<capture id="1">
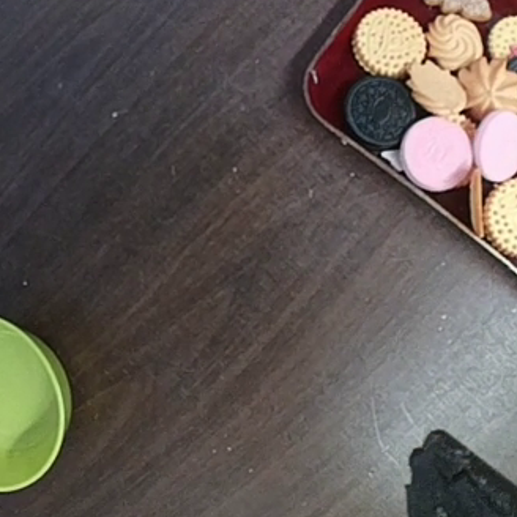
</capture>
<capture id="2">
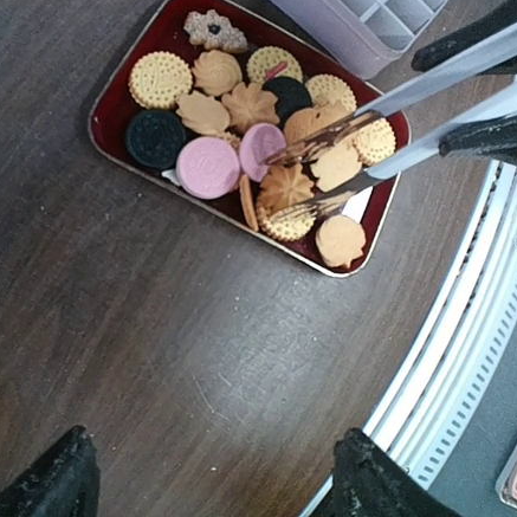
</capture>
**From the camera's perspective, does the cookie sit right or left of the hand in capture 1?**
Right

